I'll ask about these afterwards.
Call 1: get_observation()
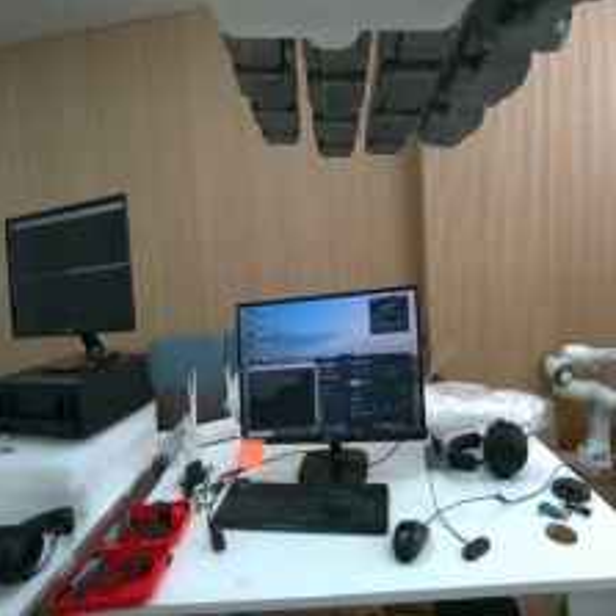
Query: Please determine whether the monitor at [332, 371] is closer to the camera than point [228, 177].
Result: yep
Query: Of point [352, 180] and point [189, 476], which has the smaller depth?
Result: point [189, 476]
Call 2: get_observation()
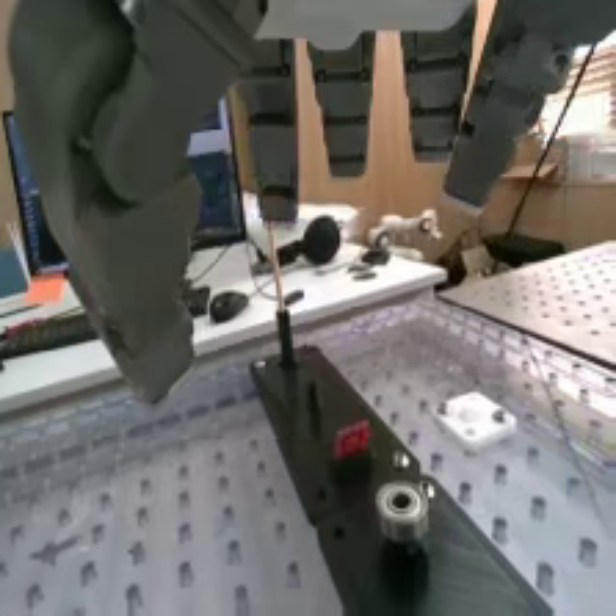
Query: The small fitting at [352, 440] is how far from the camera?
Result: approximately 0.22 meters
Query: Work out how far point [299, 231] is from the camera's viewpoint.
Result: approximately 1.16 meters
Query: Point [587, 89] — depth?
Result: approximately 2.40 meters
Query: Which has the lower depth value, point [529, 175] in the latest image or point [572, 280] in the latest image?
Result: point [572, 280] in the latest image
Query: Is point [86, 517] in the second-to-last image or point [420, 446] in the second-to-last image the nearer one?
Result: point [86, 517] in the second-to-last image
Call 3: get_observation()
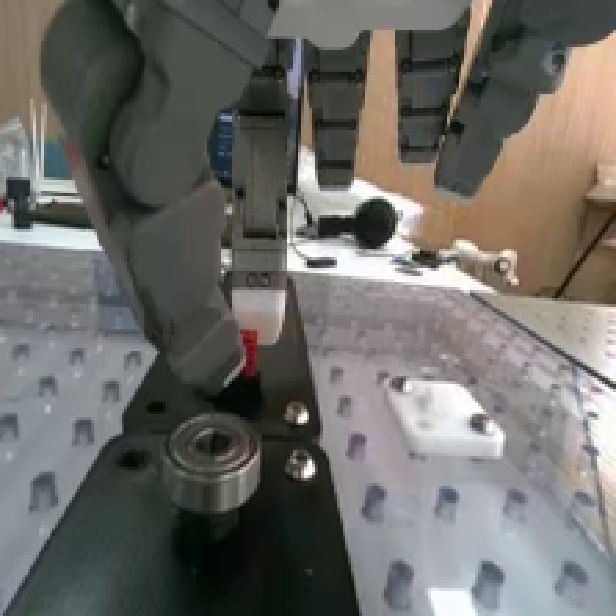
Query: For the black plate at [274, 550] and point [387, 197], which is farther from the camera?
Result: point [387, 197]
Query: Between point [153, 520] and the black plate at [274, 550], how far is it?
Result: approximately 0.03 meters
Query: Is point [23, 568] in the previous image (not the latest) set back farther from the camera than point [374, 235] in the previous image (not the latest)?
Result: nope
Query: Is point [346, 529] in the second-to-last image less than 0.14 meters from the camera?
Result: nope
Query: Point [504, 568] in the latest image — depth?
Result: approximately 0.10 meters
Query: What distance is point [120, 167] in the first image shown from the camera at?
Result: approximately 2.84 meters
